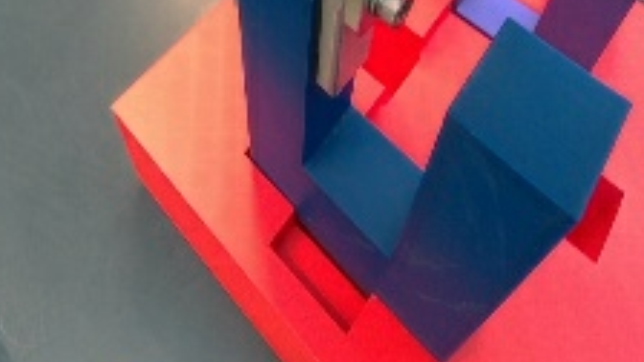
The span of the blue block at (521,153) along its longest direction is 9.2 cm.
The range from the camera to the blue block at (521,153) is 9.8 cm.
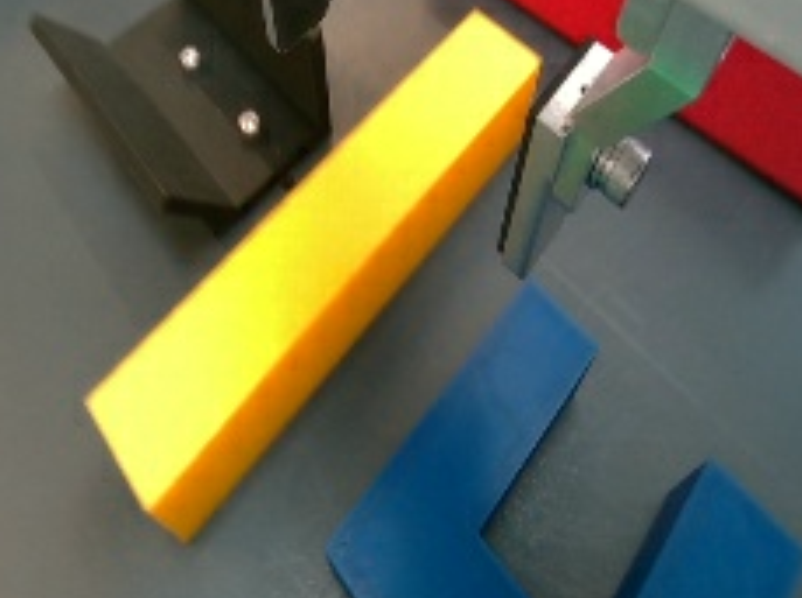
The range from the camera to the yellow bar at (190,410) is 17.3 cm.
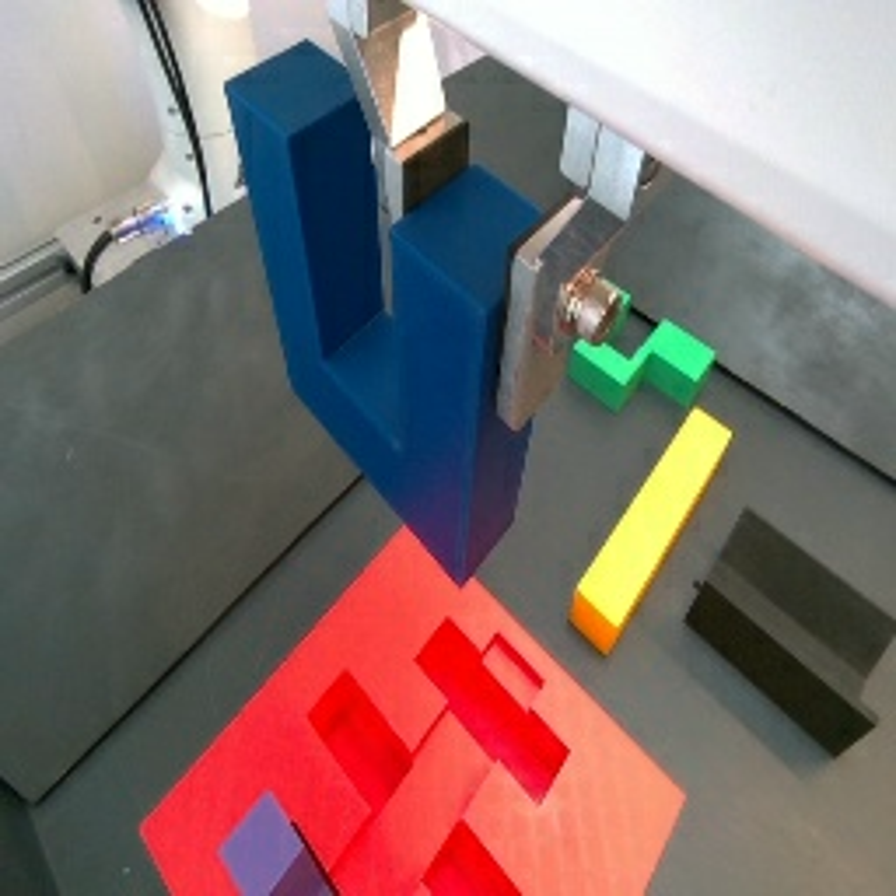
The range from the camera to the yellow bar at (610,589) is 41.5 cm.
